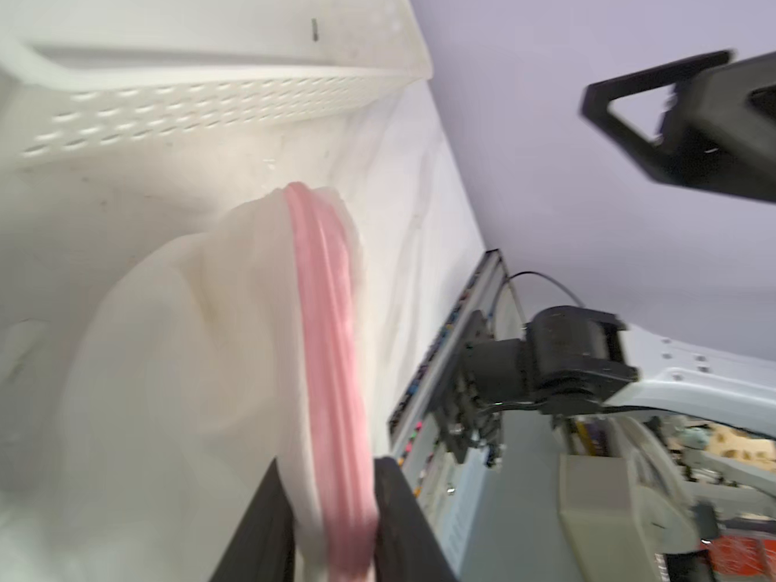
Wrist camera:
(1) Check whether the basket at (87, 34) sits less than 500mm away from the jaw tips. (yes/no)
Solution: yes
